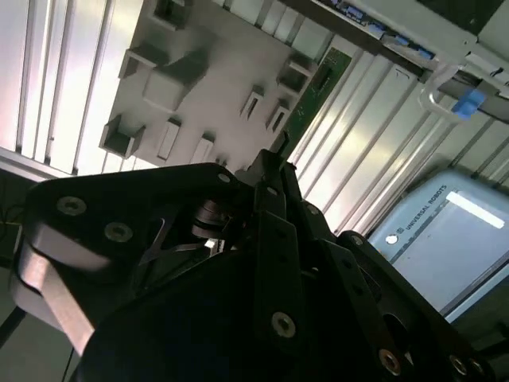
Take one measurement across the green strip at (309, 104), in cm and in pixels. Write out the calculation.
True span ≈ 4.9 cm
Edges: (288, 138), (342, 52)
Span in pixels = √((342 − 288)² + (138 − 52)²) = 102 px
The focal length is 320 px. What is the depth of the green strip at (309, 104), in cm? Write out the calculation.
Distance from the camera = focal length × true span / span in pixels = 320 × 4.9 / 102 = 15.4 cm
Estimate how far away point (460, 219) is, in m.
0.44
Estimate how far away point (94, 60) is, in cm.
37.8
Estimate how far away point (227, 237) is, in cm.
11.7
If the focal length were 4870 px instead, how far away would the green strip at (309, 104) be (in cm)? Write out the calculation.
Distance from the camera = focal length × true span / span in pixels = 4870 × 4.9 / 102 = 234.0 cm
